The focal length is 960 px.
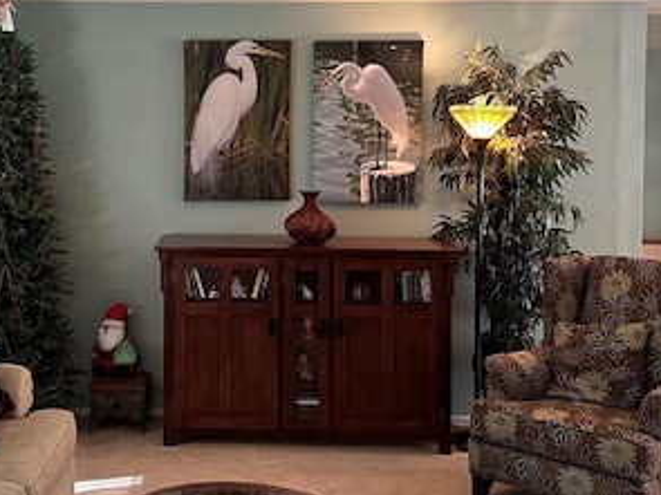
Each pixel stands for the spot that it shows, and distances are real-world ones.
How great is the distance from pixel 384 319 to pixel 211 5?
1.96 meters

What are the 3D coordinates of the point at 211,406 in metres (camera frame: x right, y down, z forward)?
(-0.61, 0.81, 4.95)

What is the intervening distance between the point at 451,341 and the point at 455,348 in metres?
0.20

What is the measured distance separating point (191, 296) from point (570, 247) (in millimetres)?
2135

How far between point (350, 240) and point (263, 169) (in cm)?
63

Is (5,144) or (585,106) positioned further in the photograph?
(585,106)

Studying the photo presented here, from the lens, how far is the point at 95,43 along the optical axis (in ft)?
17.0

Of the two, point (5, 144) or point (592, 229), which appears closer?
point (5, 144)

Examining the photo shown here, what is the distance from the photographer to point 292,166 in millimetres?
5346

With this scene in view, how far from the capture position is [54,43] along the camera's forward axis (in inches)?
203

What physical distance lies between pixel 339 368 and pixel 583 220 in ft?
5.47

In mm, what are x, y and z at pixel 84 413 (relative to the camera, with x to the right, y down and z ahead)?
(-1386, 932, 5348)

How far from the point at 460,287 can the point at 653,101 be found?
6.00ft

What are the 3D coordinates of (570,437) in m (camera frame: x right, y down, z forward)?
(0.93, 0.74, 4.04)

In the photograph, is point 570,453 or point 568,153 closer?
point 570,453

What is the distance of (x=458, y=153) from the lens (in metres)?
5.13

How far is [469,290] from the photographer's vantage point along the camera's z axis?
549 centimetres

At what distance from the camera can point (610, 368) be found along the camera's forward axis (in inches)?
172

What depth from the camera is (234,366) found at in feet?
16.2

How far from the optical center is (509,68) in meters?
5.12

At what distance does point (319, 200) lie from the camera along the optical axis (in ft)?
17.6
